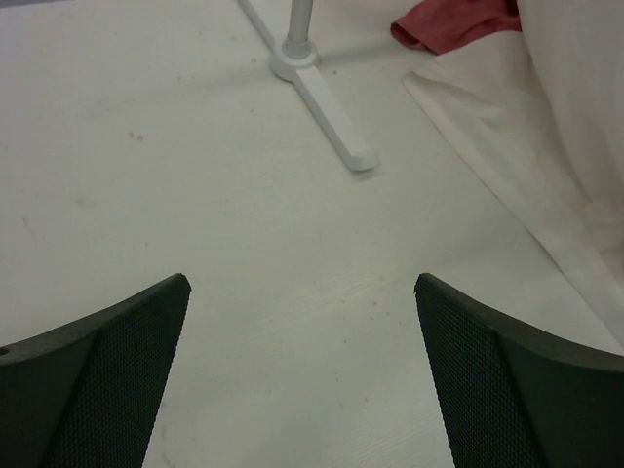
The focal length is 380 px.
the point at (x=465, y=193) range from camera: 463 mm
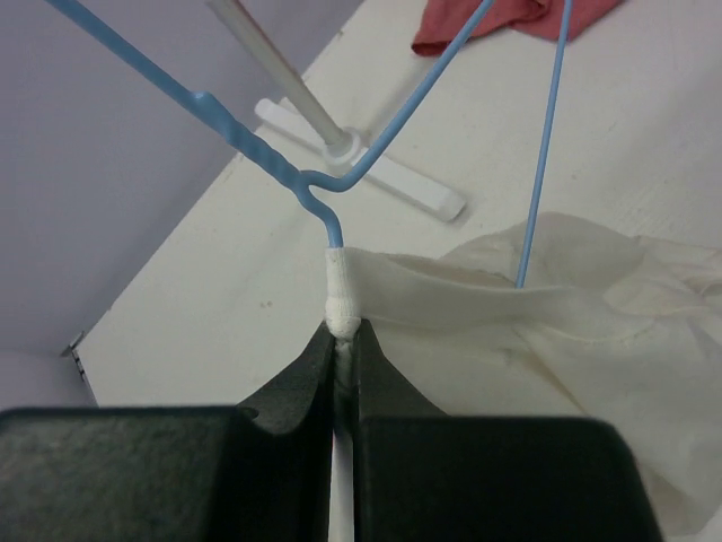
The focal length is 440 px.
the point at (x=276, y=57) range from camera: 428 mm
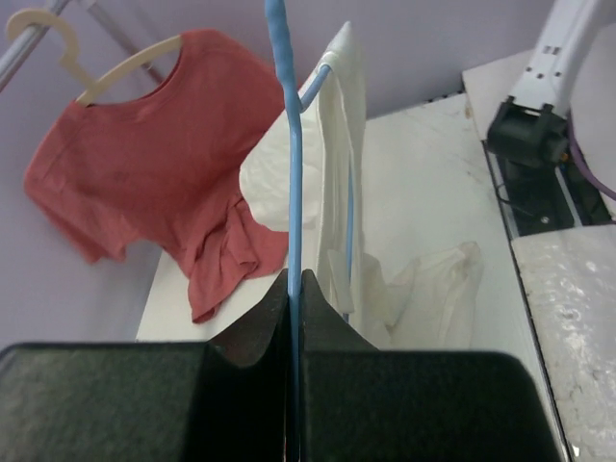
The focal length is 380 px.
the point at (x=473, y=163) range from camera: 646 mm
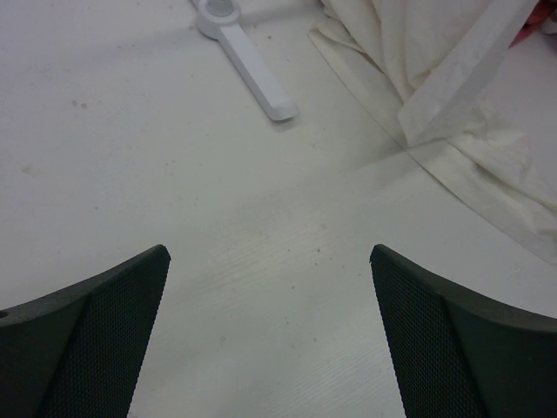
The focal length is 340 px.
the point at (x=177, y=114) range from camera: 412 mm
